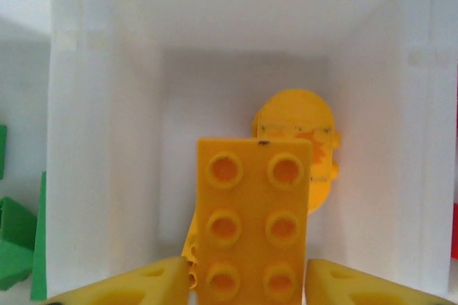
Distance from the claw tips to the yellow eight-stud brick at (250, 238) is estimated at 0.6 inches.
